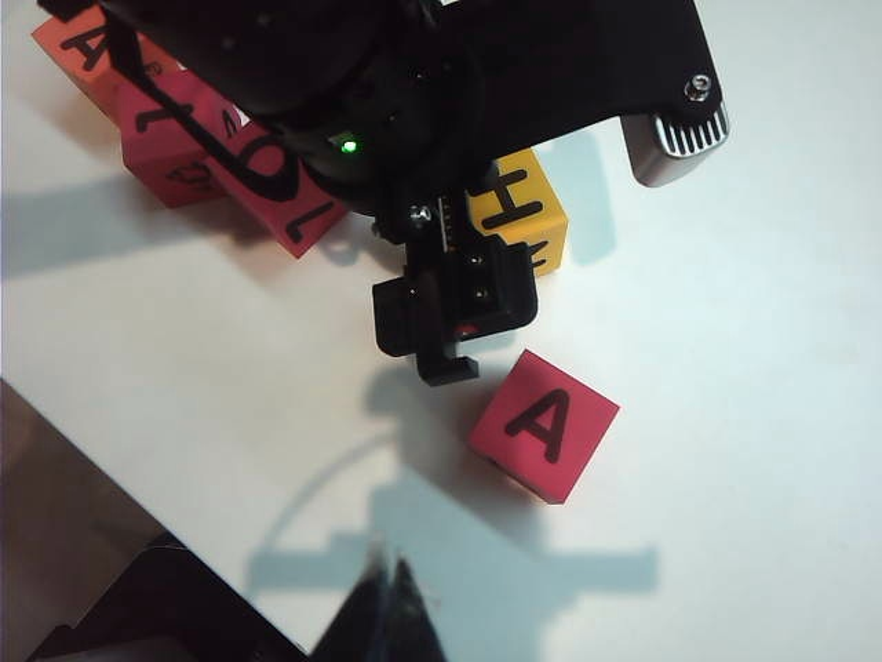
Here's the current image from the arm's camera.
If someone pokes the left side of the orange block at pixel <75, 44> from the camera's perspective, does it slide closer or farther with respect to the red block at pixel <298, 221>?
closer
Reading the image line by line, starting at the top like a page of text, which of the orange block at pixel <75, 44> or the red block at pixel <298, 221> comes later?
the red block
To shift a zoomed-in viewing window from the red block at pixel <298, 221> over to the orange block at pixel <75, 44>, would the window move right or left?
left
